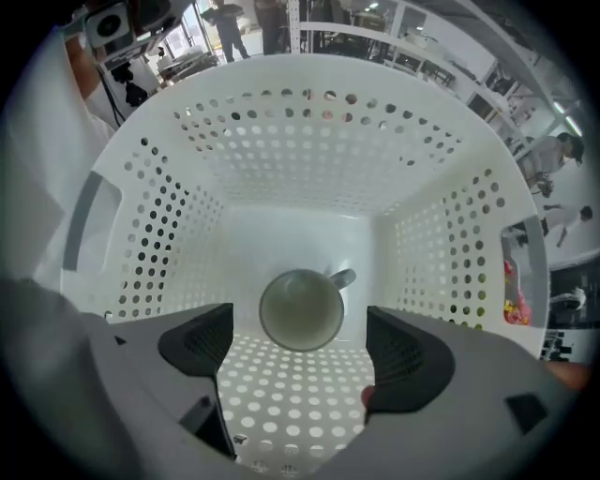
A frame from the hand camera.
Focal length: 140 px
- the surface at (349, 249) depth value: 26 cm
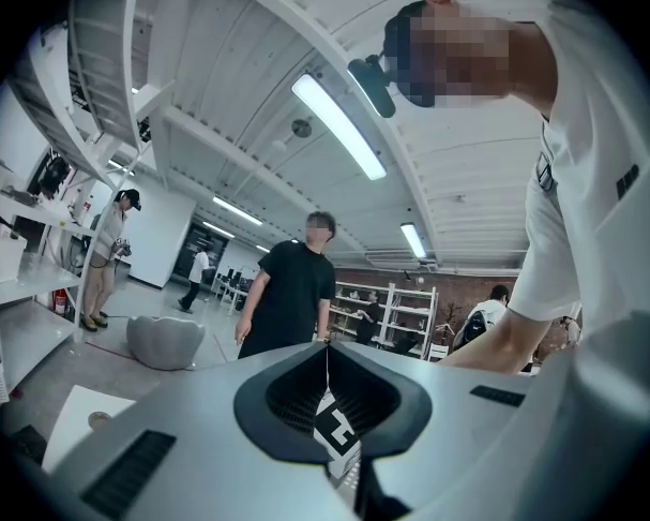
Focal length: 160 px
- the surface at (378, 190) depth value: 235 cm
